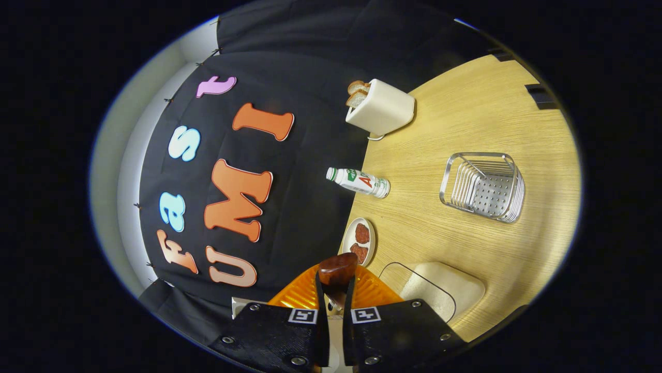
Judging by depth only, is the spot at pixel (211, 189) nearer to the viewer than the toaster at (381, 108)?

No.

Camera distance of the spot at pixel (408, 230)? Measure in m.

0.353 metres.

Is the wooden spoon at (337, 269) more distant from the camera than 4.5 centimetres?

Yes.

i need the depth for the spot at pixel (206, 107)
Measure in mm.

572 millimetres.

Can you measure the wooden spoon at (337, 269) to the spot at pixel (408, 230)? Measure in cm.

31.0 centimetres.

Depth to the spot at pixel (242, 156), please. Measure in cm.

66.1 centimetres.

